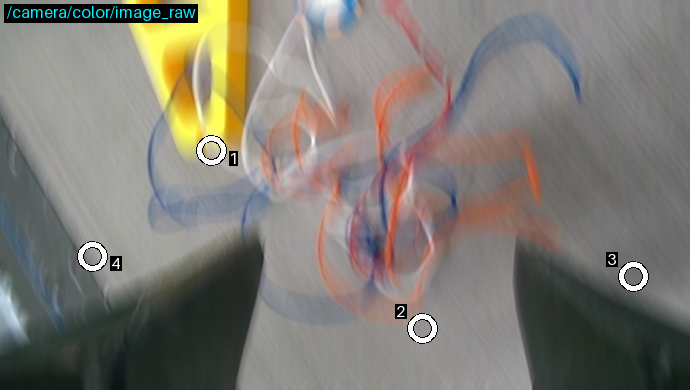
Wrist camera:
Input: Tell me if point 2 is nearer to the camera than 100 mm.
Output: No.
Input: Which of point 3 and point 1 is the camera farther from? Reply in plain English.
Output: Of point 3 and point 1, the more remote from the camera is point 1.
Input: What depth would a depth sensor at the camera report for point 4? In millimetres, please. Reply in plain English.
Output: Looking through the camera, point 4 is about 383 mm away.
